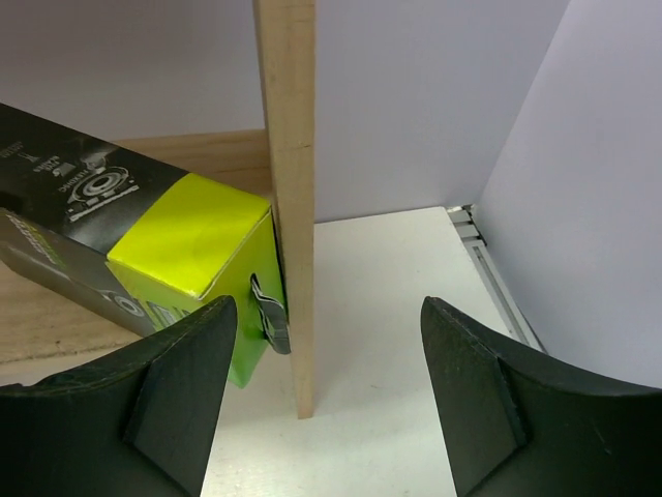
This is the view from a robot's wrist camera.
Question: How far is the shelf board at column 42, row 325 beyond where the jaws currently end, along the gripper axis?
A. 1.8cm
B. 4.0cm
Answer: B. 4.0cm

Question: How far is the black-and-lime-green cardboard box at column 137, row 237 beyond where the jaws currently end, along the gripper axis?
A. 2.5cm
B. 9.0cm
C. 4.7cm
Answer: A. 2.5cm

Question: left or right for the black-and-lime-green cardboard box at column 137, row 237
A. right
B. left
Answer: B. left

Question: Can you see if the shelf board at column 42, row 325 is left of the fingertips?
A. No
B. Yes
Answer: B. Yes

